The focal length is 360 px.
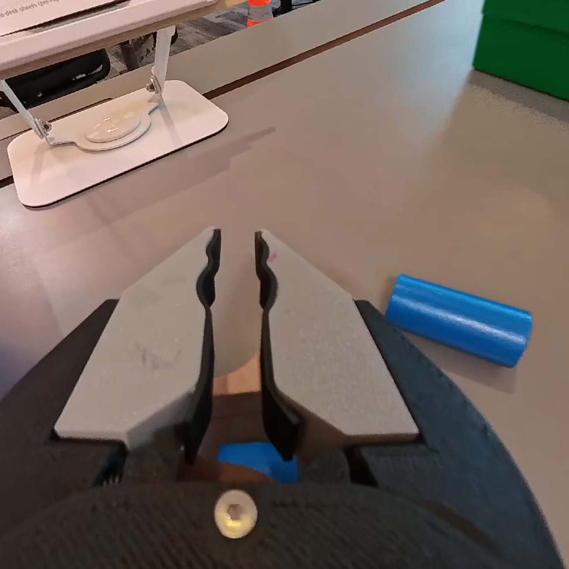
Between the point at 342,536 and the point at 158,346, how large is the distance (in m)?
0.050

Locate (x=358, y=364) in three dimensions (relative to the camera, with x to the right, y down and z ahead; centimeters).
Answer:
(1.5, 1.7, 8.1)

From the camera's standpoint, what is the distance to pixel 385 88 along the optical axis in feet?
1.279

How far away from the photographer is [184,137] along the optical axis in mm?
351

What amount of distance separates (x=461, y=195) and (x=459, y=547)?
0.893 feet

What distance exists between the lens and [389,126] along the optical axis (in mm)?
344

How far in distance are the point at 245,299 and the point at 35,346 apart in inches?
5.47

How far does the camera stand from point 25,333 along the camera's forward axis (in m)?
0.220

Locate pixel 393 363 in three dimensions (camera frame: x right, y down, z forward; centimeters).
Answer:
(2.3, 1.7, 8.2)

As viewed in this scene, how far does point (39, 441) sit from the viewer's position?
59 millimetres

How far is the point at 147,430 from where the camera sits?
6.4cm

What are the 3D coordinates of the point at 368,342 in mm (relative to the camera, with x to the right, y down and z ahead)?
(18, 13, 87)

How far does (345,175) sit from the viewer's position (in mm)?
304

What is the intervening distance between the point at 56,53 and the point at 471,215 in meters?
0.317

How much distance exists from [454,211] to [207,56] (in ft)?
1.382

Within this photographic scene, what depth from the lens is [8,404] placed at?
0.063 m

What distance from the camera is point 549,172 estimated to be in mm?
292
